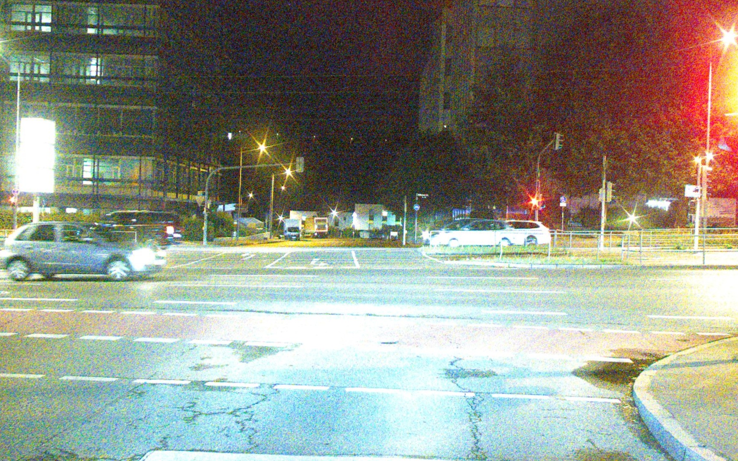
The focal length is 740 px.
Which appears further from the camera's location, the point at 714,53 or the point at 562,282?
the point at 714,53

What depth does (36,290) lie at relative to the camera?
53.0 ft

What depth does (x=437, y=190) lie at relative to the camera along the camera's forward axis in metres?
57.5

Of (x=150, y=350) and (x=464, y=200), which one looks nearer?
(x=150, y=350)

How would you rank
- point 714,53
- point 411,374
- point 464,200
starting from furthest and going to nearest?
1. point 464,200
2. point 714,53
3. point 411,374

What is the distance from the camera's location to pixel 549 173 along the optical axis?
2428 inches

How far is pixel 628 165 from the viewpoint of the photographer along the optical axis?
203 feet

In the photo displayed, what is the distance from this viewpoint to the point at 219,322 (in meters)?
11.2

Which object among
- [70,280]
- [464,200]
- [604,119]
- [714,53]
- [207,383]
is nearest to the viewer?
[207,383]

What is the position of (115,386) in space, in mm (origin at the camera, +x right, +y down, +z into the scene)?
(-2297, 1352, 6858)

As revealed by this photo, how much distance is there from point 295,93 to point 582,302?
1940 cm

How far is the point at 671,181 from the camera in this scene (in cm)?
5033

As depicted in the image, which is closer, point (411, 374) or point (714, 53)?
point (411, 374)

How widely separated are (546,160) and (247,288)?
38347 mm

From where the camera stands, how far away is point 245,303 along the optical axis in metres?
13.8

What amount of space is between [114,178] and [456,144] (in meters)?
27.5

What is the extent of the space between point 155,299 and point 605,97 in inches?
1751

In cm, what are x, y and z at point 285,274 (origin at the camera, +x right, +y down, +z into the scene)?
(-235, 118, 2106)

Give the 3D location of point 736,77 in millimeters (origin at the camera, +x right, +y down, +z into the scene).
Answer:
(24779, -9819, 48918)

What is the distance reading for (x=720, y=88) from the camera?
4840cm

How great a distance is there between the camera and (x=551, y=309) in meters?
13.9

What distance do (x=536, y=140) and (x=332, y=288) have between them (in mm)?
37480

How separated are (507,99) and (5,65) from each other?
128 ft
